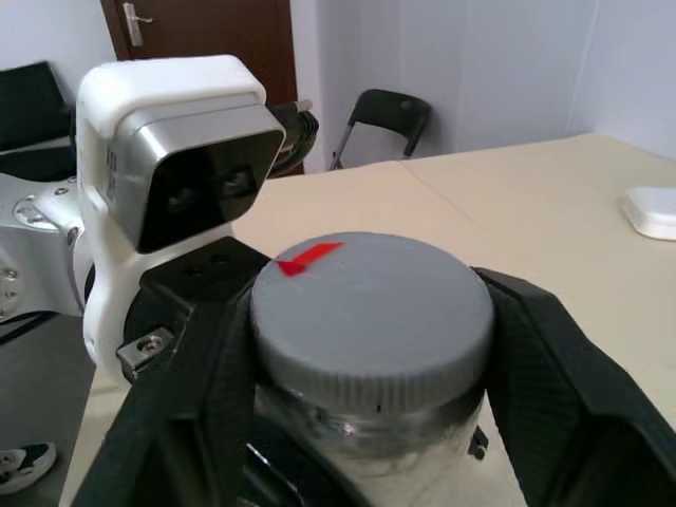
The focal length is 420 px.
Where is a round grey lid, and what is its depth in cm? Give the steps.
Location: (381, 327)
Edges: (252, 323), (491, 323)
Size in pixels = 491 - 252 = 239 px
Real size ≈ 4.5 cm
Depth = focal length × real size / size in pixels = 420 × 4.5 / 239 = 7.9 cm
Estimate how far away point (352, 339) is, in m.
0.076
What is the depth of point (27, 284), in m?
0.162
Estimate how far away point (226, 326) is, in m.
0.075
